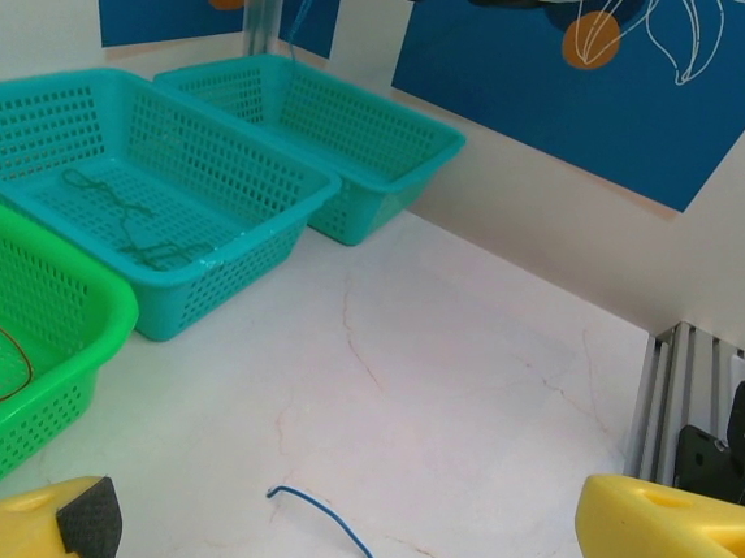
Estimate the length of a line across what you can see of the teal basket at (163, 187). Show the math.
Physical size ≈ 33.0 cm
Edge pixels: (24, 80), (262, 274)
Size in pixels = √((262 - 24)² + (274 - 80)²) = 307 px
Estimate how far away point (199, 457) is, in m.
0.373
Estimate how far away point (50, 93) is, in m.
0.556
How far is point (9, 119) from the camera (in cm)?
52.8
